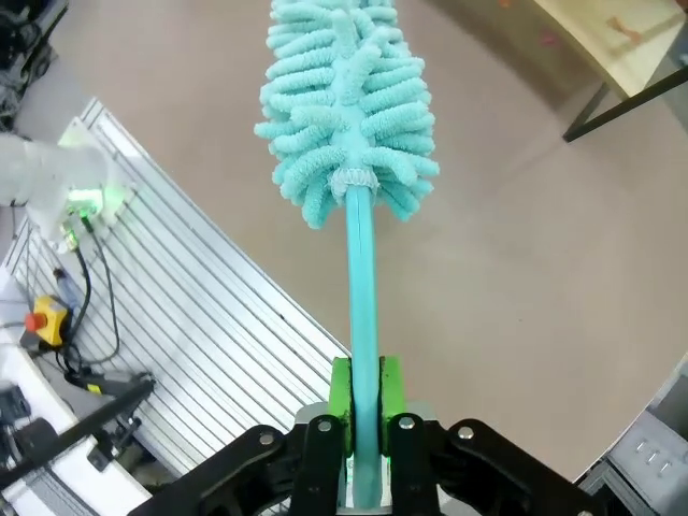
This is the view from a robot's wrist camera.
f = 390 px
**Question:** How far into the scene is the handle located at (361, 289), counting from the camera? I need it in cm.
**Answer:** 12.9 centimeters.

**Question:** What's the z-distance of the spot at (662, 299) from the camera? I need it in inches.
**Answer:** 15.3 inches.

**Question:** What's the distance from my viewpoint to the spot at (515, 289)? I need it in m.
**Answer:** 0.437 meters.

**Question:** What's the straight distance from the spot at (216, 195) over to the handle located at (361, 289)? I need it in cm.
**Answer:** 42.5 centimeters.

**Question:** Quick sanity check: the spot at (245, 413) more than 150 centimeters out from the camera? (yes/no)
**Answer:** No.

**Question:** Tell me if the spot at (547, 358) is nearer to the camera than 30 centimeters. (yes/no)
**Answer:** No.

